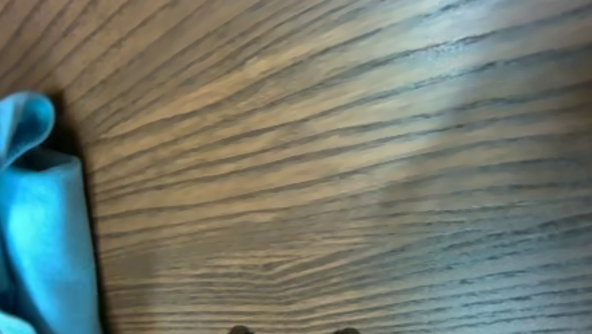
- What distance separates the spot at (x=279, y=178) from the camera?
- Approximately 15.8 cm
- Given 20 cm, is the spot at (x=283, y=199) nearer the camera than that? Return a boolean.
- True
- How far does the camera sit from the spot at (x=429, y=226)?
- Approximately 13.8 cm
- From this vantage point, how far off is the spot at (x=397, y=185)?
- Approximately 13.9 cm
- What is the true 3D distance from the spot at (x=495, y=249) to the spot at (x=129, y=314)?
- Approximately 18.6 cm
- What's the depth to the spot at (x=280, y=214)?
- Approximately 16.3 cm
